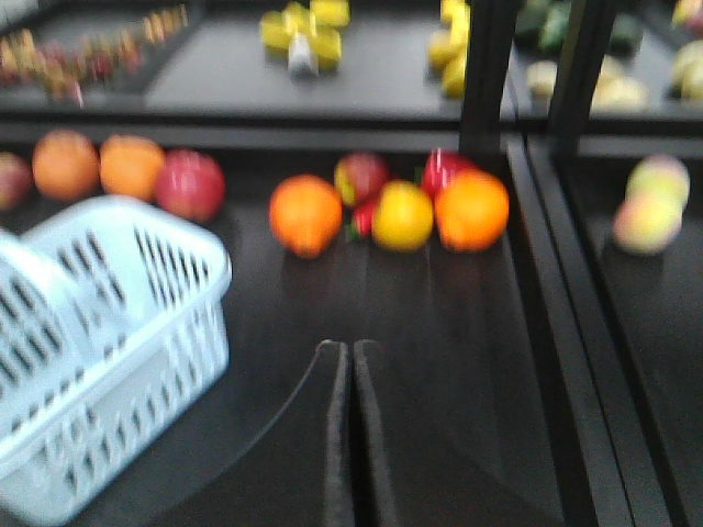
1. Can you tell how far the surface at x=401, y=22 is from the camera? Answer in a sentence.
From the lens, the surface at x=401, y=22 is about 139.6 cm away.
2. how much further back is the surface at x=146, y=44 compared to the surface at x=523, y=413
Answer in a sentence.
Taking the surface at x=523, y=413 as the reference, the surface at x=146, y=44 is farther away by 77.7 cm.
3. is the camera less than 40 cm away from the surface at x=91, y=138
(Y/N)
N.
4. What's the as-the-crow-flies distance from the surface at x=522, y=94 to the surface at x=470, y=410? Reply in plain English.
Straight-line distance, the surface at x=522, y=94 to the surface at x=470, y=410: 56.9 cm.
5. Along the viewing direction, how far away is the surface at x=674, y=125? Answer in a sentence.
The camera's distance to the surface at x=674, y=125 comes out to 82.3 cm.
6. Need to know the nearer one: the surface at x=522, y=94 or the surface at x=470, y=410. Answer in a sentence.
Of the surface at x=522, y=94 and the surface at x=470, y=410, the lower depth value goes to the surface at x=470, y=410.
